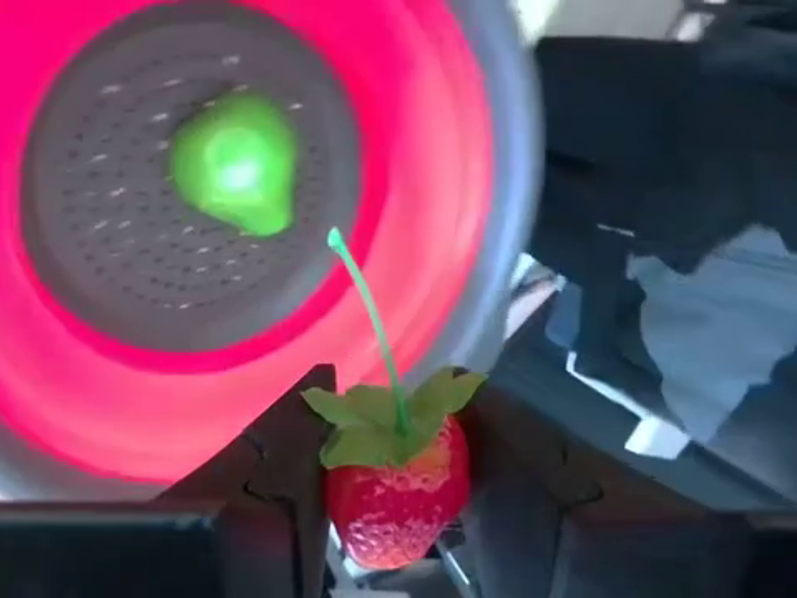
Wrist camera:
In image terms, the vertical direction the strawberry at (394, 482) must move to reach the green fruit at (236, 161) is up.
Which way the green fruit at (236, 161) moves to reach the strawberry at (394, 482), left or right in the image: right.
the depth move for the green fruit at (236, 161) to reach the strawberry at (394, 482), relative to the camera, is closer
